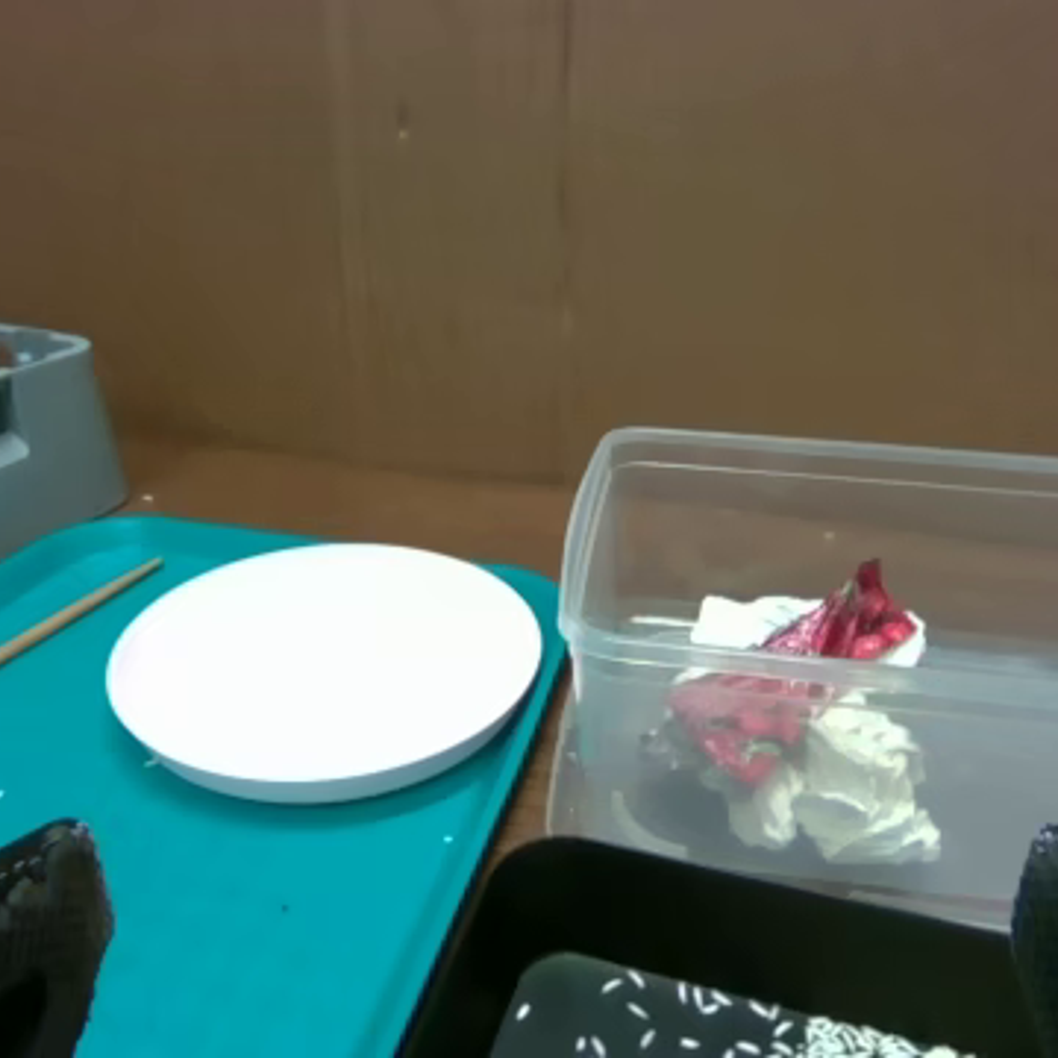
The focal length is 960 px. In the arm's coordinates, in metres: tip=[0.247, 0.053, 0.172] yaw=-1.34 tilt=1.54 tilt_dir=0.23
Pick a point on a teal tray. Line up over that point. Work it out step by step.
Teal tray: at (286, 900)
Where the gripper would land: below the picture
Gap right in the picture ≈ -0.085 m
Gap up in the picture ≈ 0.161 m
Picture right, in the arm's axes = (cos(yaw), sin(yaw)) = (cos(-1.34), sin(-1.34)) = (0.229, -0.973)
Picture up, in the arm's axes = (-sin(yaw), cos(yaw)) = (0.973, 0.229)
Move = gap right * picture right + gap up * picture up = -0.085 * (0.229, -0.973) + 0.161 * (0.973, 0.229) = (0.137, 0.120) m
Target = tip + move = (0.247, 0.053) + (0.137, 0.120) = (0.384, 0.173) m
Length of the move = sqrt(0.137^2 + 0.120^2) = 0.182 m
Lined up to begin with (within 0.02 m)? 0.182 >= 0.02, so no
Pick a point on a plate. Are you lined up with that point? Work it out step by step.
Plate: at (324, 665)
Where the gripper would land: below the picture
Gap right in the picture ≈ -0.102 m
Gap up in the picture ≈ 0.291 m
Picture right, in the arm's axes = (cos(yaw), sin(yaw)) = (cos(-1.34), sin(-1.34)) = (0.229, -0.973)
Picture up, in the arm's axes = (-sin(yaw), cos(yaw)) = (0.973, 0.229)
Move = gap right * picture right + gap up * picture up = -0.102 * (0.229, -0.973) + 0.291 * (0.973, 0.229) = (0.260, 0.166) m
Target = tip + move = (0.247, 0.053) + (0.260, 0.166) = (0.507, 0.219) m
Length of the move = sqrt(0.260^2 + 0.166^2) = 0.308 m
Lined up (within 0.02 m)? 0.308 >= 0.02, so no
